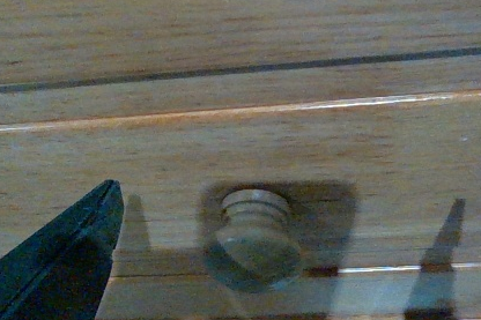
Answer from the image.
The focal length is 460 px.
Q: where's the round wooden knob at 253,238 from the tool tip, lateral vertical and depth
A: Left: 11 millimeters, down: 10 millimeters, back: 2 millimeters.
